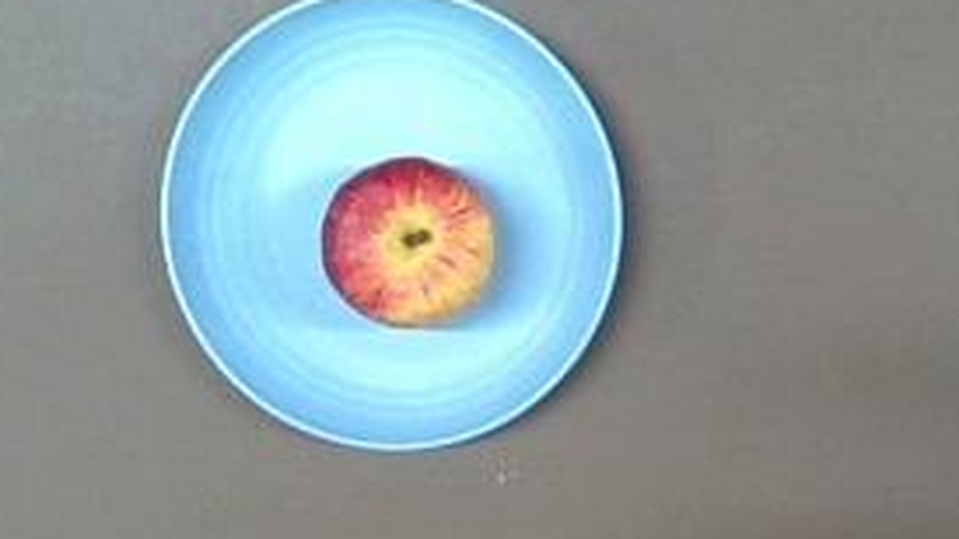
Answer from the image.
If someone wrote a minus sign in front of their answer for the length of the apple minus the length of the blue plate seen at column 355, row 78, did they err?
Answer:
No.
From one position equally far from both, which of the apple or the blue plate seen at column 355, row 78 would only fit entirely in the frame at a wider zoom?
Answer:
The blue plate.
